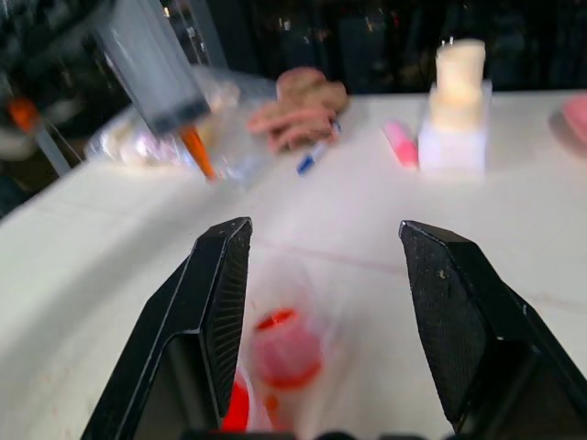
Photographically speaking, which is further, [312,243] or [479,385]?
[312,243]

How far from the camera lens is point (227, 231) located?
0.272 feet

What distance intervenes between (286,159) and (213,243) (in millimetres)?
523

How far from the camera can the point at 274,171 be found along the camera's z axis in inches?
22.71

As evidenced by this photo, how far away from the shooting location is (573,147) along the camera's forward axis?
42.5 cm

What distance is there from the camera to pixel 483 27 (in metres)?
0.895

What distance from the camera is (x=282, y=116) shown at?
585 millimetres

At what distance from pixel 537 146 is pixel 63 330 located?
622 mm

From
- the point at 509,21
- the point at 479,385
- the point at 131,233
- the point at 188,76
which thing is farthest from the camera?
the point at 509,21

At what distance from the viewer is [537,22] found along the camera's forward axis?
880mm

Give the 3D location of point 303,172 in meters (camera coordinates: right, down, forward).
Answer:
(0.020, -0.069, 0.549)

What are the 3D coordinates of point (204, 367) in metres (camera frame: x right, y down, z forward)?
(-0.015, 0.026, 0.063)

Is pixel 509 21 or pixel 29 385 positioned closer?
pixel 29 385

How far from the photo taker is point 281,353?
28.0 cm

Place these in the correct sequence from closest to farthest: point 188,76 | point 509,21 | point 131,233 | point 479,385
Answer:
point 479,385 < point 188,76 < point 131,233 < point 509,21

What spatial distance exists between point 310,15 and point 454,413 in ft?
3.284

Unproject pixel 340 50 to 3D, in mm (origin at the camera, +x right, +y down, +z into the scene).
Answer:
(132, -432, 933)

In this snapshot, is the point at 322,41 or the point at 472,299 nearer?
the point at 472,299

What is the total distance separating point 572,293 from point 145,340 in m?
0.347

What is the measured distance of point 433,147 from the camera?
439 millimetres

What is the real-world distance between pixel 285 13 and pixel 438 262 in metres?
0.991

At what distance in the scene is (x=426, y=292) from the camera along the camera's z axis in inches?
3.29

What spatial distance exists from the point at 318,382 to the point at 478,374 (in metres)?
0.255
